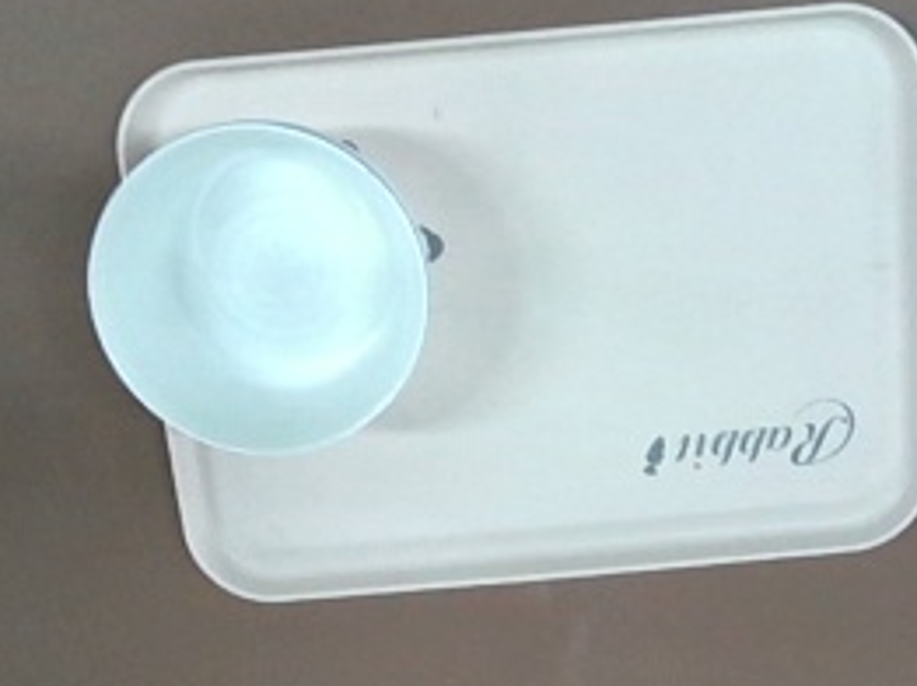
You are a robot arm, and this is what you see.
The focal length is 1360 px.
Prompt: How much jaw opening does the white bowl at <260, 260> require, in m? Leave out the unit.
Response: 0.118

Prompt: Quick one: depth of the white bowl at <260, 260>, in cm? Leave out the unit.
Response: 51.6

